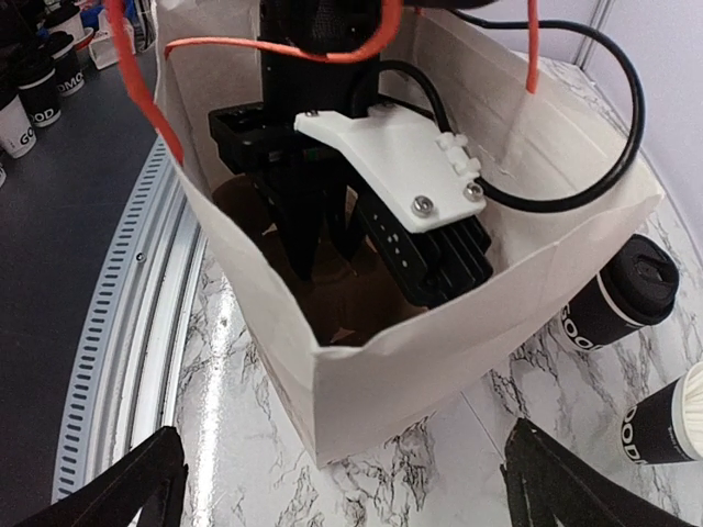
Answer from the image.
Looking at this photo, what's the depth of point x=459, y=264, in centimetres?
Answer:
11.8 cm
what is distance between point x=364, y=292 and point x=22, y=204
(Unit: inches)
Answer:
21.4 in
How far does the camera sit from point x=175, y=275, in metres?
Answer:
0.373 m
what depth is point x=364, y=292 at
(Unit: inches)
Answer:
9.3 in
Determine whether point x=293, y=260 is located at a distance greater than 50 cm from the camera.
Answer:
no
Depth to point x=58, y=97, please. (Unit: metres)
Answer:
0.526 m
